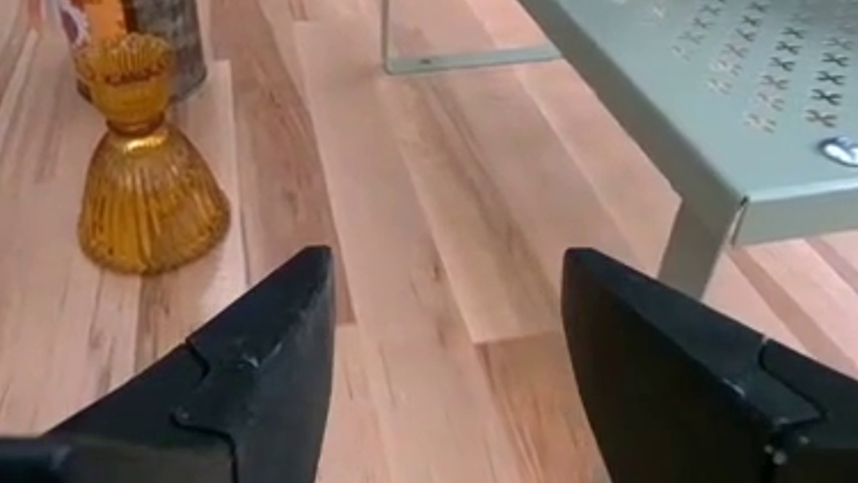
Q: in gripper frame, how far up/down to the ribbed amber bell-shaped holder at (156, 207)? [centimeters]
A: 8.0 down
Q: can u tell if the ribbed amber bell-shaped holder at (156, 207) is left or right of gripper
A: left
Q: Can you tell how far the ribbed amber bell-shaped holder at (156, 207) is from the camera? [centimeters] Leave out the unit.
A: 32.3
